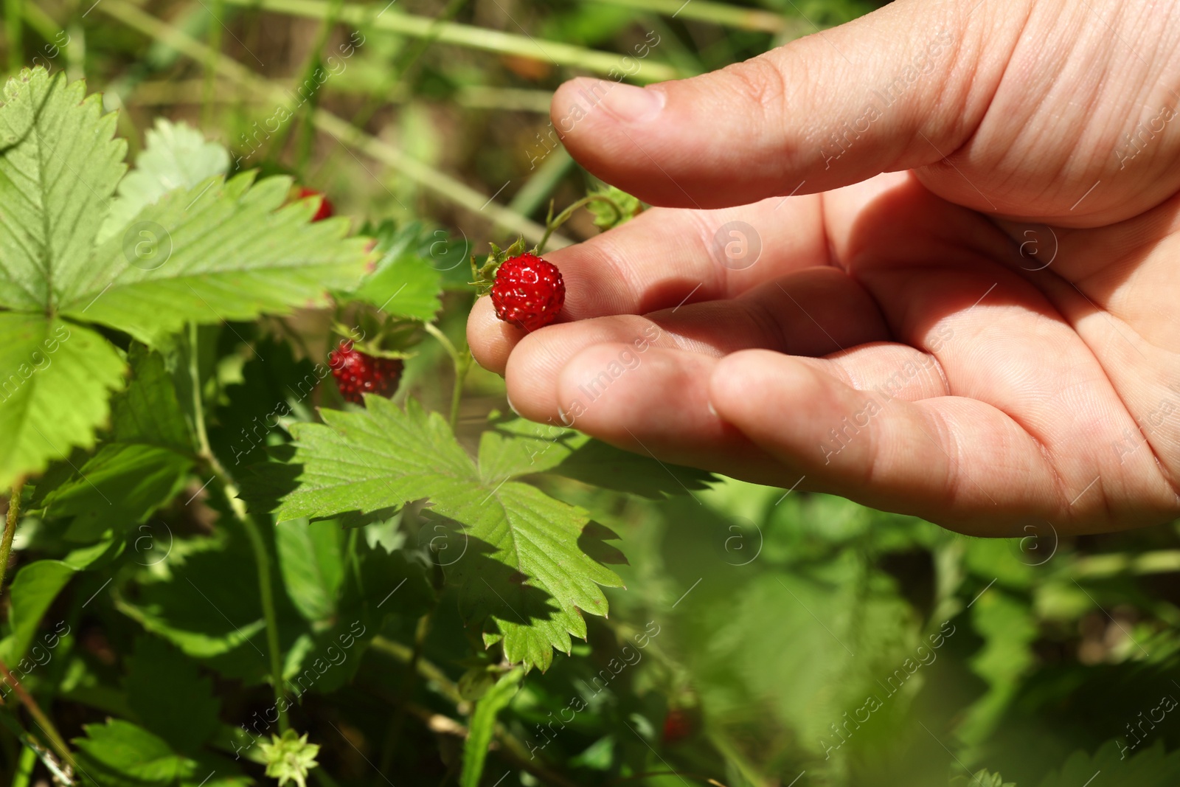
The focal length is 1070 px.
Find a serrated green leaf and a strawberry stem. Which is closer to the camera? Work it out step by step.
Serrated green leaf: pixel (491, 515), depth ≈ 16.6 cm
Strawberry stem: pixel (248, 529), depth ≈ 18.8 cm
Compare the depths: 16.6 < 18.8
Closer to the camera: serrated green leaf
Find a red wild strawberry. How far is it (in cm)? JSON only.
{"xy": [363, 372], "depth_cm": 18.8}
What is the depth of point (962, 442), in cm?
17.3
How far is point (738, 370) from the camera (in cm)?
15.0
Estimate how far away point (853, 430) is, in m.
0.157
